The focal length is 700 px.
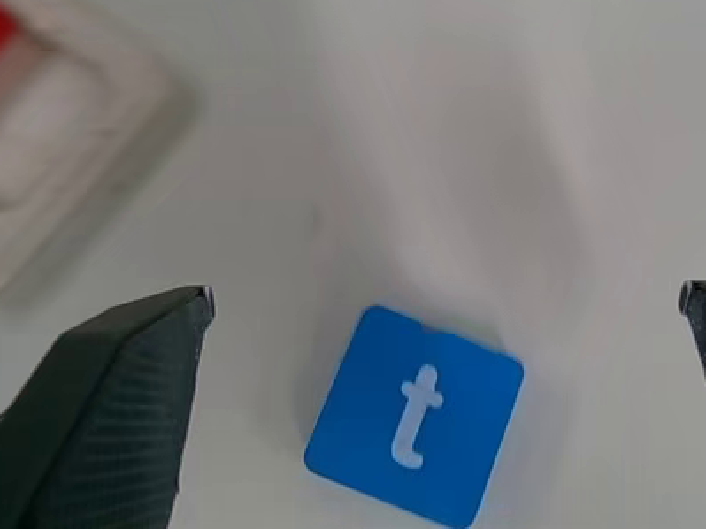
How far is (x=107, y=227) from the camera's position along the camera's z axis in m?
0.175

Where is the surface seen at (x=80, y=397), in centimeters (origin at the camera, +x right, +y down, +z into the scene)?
(-2.6, 1.3, 6.9)

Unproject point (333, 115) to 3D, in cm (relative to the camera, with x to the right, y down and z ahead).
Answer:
(-0.5, -3.8, 18.1)

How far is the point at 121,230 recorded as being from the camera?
17.5 centimetres

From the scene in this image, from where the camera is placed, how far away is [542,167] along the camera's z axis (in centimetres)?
17.2

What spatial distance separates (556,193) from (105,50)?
0.121 m

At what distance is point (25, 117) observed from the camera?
0.183 m

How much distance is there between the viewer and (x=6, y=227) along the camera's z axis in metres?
0.176

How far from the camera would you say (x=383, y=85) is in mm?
183

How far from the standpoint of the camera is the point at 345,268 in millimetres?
167

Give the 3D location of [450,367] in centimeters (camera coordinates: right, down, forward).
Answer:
(2.2, 2.3, 15.4)

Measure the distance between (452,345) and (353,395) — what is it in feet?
0.081

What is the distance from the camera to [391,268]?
0.166 meters

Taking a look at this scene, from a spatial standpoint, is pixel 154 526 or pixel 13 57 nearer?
pixel 154 526

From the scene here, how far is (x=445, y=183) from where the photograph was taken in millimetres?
173

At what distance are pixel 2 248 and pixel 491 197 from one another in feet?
0.388

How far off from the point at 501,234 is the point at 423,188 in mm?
23

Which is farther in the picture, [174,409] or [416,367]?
[416,367]

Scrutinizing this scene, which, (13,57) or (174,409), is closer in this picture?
(174,409)
